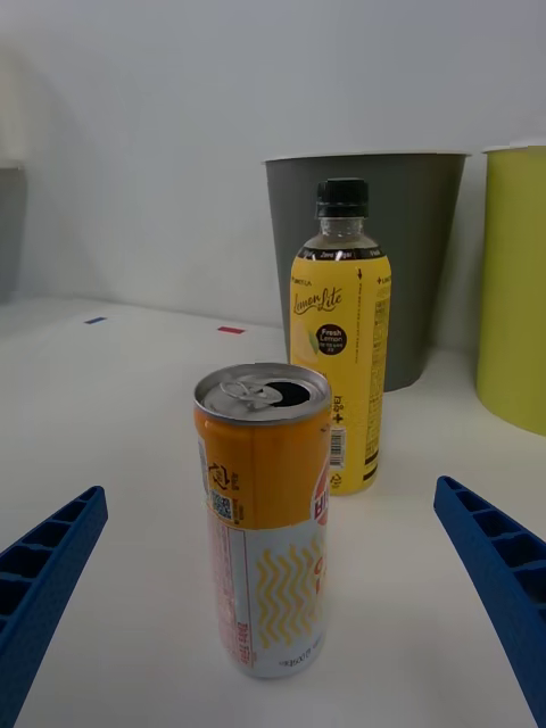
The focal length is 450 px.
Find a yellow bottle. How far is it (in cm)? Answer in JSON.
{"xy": [340, 291], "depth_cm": 25.8}
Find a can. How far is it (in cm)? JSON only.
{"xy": [264, 451], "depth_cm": 14.9}
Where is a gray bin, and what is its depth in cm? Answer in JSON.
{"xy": [412, 208], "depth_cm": 38.3}
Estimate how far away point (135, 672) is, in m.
0.203
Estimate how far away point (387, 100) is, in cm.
50.3
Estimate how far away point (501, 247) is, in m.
0.366
